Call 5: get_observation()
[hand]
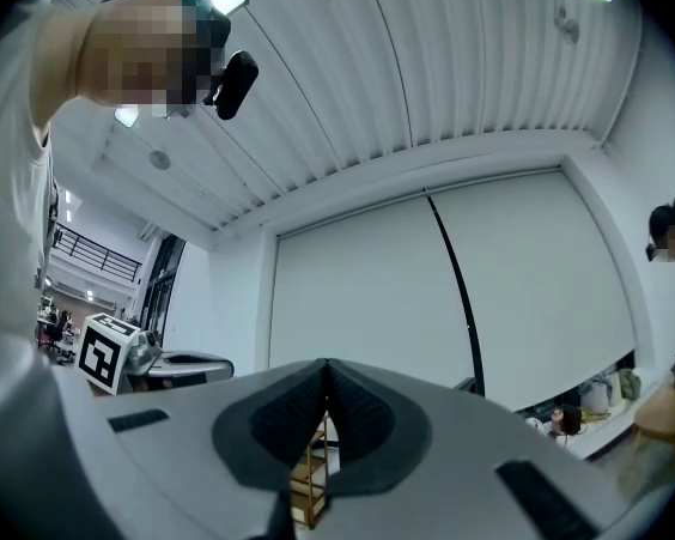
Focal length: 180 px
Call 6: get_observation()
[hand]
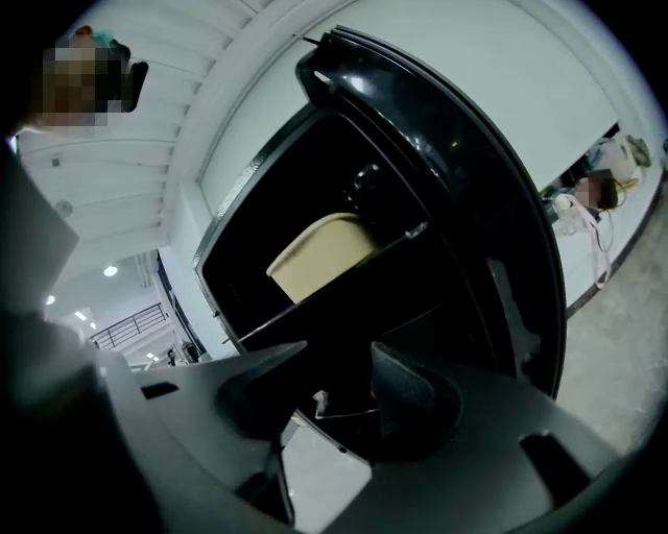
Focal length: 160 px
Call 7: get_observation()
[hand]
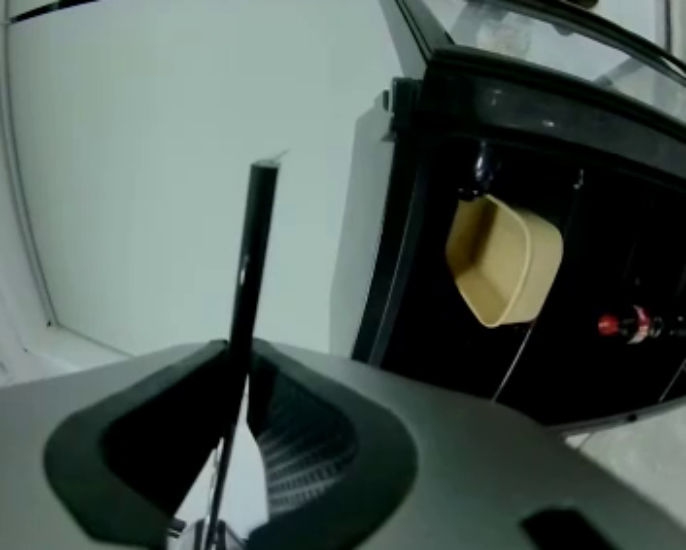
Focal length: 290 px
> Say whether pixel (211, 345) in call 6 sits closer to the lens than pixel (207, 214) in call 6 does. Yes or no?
No.
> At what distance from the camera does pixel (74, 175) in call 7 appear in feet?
Close to 2.8 feet.
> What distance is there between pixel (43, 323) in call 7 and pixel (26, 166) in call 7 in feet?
Around 3.5 feet.
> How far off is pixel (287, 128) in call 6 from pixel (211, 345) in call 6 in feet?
About 10.6 feet.
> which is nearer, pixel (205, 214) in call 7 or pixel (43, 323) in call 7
Going with pixel (205, 214) in call 7.
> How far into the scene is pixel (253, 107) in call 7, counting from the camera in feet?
Looks like 2.6 feet.
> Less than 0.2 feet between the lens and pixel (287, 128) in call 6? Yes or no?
No.
